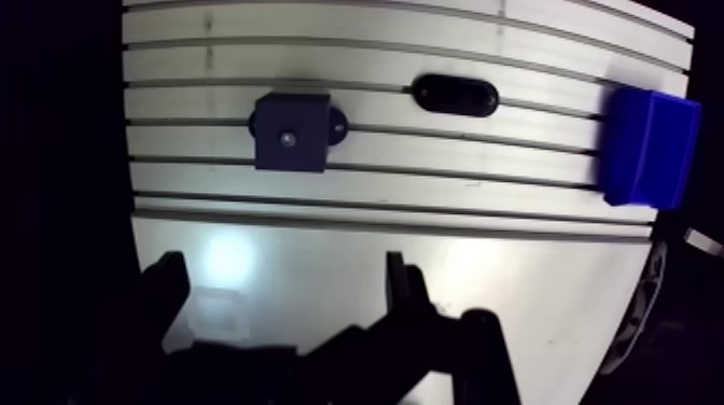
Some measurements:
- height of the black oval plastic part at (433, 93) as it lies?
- about 2.3 cm
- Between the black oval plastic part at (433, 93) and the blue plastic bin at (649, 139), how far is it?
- about 35.0 cm
